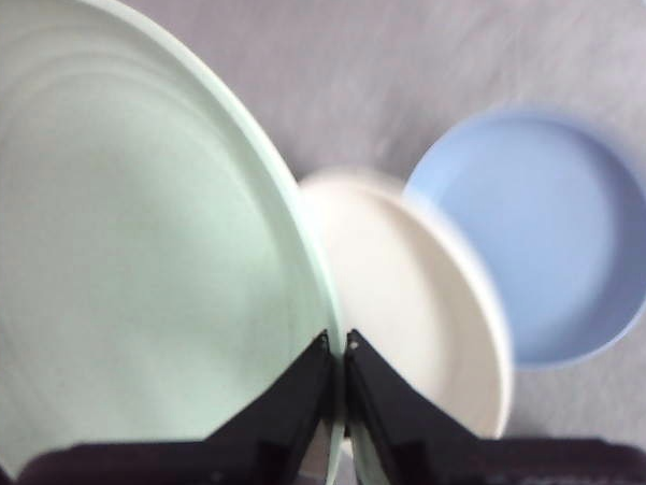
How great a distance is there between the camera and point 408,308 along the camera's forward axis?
300 mm

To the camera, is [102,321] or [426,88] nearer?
[102,321]

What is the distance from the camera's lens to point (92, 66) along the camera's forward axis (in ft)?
0.49

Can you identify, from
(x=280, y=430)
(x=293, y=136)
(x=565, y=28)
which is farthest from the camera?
(x=565, y=28)

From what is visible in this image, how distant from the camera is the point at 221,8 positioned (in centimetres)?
52.4

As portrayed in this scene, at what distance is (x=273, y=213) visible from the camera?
0.14m

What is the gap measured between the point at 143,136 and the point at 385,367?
10.3 centimetres

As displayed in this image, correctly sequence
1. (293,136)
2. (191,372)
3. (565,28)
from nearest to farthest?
(191,372), (293,136), (565,28)

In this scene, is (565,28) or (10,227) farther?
(565,28)

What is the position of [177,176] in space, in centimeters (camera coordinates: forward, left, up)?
(15.5, 4.5, 2.0)

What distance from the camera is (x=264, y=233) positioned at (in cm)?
14.8

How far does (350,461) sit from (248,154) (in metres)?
0.32

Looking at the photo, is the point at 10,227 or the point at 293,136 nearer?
the point at 10,227

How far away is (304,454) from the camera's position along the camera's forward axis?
0.282 feet

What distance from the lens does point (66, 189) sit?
0.17 meters

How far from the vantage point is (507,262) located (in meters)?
0.39

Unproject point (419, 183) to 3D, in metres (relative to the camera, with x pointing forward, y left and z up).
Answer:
(0.404, -0.080, 0.049)

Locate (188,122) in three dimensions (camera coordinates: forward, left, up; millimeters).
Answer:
(146, 39, 35)

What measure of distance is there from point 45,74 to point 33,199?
4.5cm

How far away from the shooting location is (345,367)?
113 mm

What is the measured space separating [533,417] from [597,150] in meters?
0.24

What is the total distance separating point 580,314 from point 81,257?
0.34 metres
